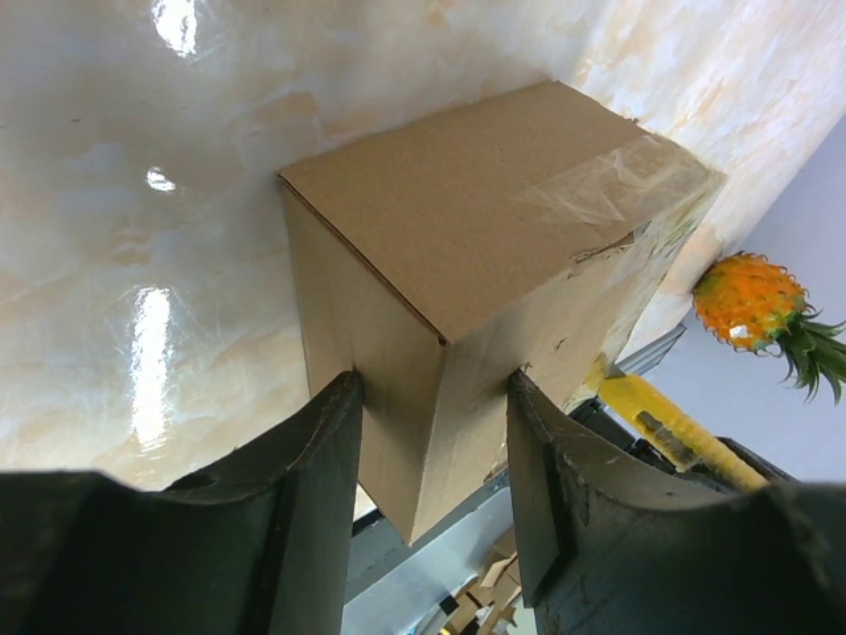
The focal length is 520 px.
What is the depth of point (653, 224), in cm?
12.6
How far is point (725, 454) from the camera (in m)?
0.189
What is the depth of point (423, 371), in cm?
10.1
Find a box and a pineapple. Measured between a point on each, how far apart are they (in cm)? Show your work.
Box: at (471, 244), depth: about 10.6 cm
Pineapple: at (750, 303), depth: about 55.4 cm
Offset in the image plane: about 33.8 cm
Depth offset = 55.4 - 10.6 = 44.8 cm
Straight-line distance = sqrt(offset in the image plane^2 + depth offset^2) = sqrt(33.8^2 + 44.8^2) = 56.1 cm
